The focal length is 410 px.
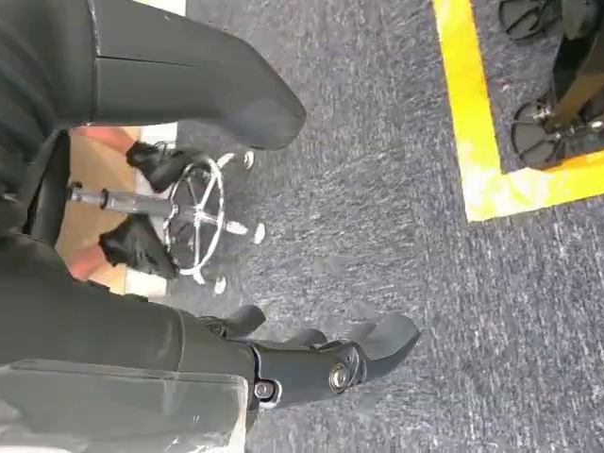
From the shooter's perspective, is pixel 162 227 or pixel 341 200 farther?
pixel 162 227

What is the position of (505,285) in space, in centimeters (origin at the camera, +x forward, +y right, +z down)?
(56.5, 28.5, 8.3)

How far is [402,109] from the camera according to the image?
730 mm

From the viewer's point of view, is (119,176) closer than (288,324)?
No

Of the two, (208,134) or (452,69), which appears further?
(208,134)

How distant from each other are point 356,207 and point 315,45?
40.7 cm

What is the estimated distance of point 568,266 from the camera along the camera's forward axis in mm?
514

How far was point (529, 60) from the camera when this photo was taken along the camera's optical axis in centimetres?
58.6

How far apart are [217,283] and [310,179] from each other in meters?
0.389

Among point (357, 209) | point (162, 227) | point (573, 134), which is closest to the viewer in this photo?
point (573, 134)

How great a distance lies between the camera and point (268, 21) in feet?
3.500

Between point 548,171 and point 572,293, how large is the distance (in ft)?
0.538

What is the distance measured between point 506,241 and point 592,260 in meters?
0.106

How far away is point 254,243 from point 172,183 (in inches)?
11.93

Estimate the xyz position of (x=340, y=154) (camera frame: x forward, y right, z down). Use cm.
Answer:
(82.3, 7.7, -14.5)

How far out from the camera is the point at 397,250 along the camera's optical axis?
698 millimetres

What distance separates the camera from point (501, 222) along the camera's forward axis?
0.581 m

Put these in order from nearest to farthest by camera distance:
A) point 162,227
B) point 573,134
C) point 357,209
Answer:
1. point 573,134
2. point 357,209
3. point 162,227

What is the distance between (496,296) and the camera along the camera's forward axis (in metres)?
0.571

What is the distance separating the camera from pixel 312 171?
872 mm

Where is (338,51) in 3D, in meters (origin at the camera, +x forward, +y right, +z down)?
(0.868, 0.077, -0.373)

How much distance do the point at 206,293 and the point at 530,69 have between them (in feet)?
2.850

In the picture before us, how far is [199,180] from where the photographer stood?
1.106 meters
